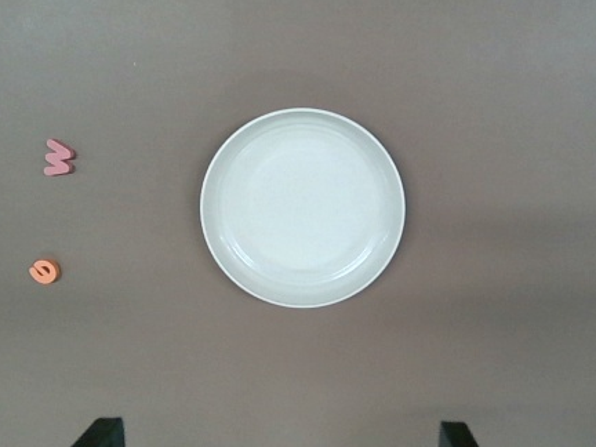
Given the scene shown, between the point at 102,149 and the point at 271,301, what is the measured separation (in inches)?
8.84

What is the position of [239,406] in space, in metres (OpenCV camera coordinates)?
(-0.066, 0.207, 0.600)

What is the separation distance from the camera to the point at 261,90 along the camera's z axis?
517 millimetres

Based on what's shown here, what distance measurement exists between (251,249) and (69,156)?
199 millimetres

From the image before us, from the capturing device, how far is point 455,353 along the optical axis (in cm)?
57.7

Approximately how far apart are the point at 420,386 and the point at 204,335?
0.246m

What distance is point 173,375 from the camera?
59.3cm

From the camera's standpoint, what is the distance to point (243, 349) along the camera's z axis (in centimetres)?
58.3

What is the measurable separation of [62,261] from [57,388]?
151 mm

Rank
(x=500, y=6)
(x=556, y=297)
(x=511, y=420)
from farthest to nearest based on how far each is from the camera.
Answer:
1. (x=511, y=420)
2. (x=556, y=297)
3. (x=500, y=6)

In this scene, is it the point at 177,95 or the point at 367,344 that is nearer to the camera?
the point at 177,95

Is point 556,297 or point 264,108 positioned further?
point 556,297

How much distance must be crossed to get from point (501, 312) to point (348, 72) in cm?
29.9

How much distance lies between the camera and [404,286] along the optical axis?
1.838ft

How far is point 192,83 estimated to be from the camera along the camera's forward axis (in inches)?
20.40

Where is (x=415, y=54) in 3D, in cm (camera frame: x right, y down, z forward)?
(11.2, -16.0, 50.5)

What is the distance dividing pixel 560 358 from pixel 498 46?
1.121 ft

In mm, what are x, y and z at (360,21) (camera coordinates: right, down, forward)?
(59, -188, 500)

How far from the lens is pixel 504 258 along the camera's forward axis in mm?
550

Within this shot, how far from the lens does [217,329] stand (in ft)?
1.896

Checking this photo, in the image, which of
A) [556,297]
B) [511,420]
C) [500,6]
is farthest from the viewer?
[511,420]

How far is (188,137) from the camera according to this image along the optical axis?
1.741 ft

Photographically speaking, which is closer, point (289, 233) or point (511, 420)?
point (289, 233)
